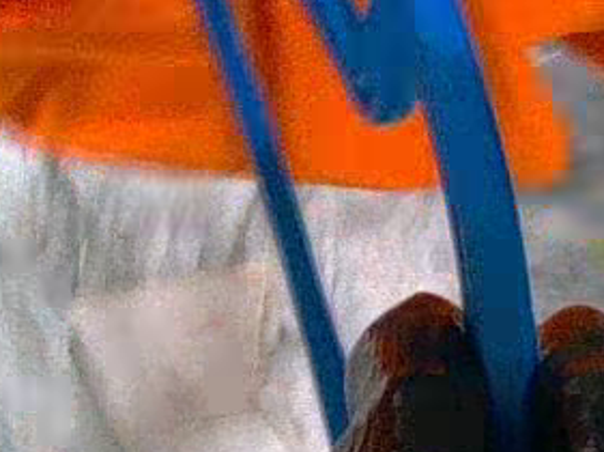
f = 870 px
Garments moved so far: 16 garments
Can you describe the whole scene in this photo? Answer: Blue bars or strips run down across the view in front of a bright orange area and wrinkled whitish material. Two dark, rounded tips poke up at the lower right. The picture is grainy and blurry.
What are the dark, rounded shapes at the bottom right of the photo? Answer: They look like the tips of the gripper's fingers.
How much more remote from the camera is point (78, 397) than point (497, 283)? Give it in centimetres. Answer: 97.6
dist point (473, 304) to the blue bar near (456, 149)? Give it in centimetres. Answer: 1.5
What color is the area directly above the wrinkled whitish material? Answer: Bright orange
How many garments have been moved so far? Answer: So far, 16 garments have been moved.
At what distance from the camera does the blue bar near (456, 149) appear? Give it in centimetres. Answer: 8.4
